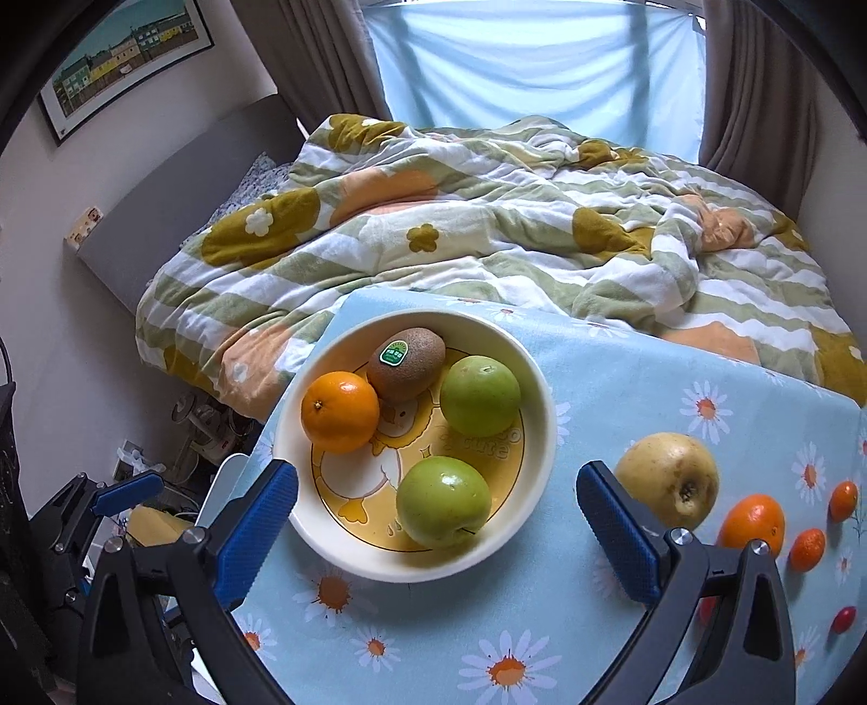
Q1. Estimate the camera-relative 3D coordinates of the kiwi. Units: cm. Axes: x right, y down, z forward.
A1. (-1.9, -0.3, 23.1)

